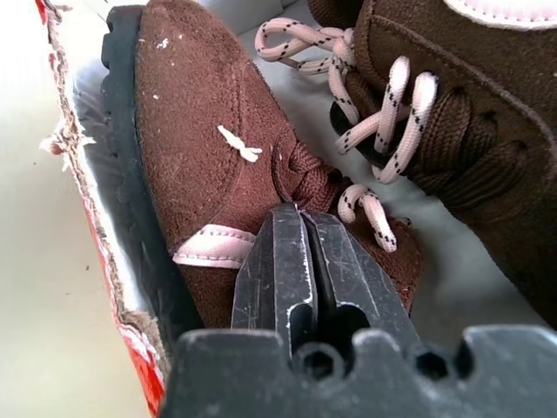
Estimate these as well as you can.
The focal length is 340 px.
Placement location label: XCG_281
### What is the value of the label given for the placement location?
XCG_281

### What's the camera's distance to the spot at (317,222)?
The range from the camera to the spot at (317,222) is 8.8 cm.

### Looking at this photo, what's the depth of the shoes at (213,183)?
The shoes at (213,183) lie at roughly 9.1 cm from the camera.

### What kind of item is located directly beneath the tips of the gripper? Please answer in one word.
Shoe

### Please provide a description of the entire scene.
Two brown shoes with pale pink, dark-flecked laces lie in an open cardboard box with a worn red and white edge. A dark gripper extends from the bottom of the view, with its jaws over one of the shoes. A plain pale surface is visible to the left of the box.

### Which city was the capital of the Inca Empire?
The capital of the Inca Empire was Cusco.

### How far off is the spot at (194,59) from whoever took this picture?
By my estimate, the spot at (194,59) is 10.0 cm from the camera.

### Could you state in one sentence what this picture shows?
The picture shows a dark gripper positioned over a pair of brown laced shoes in a box.

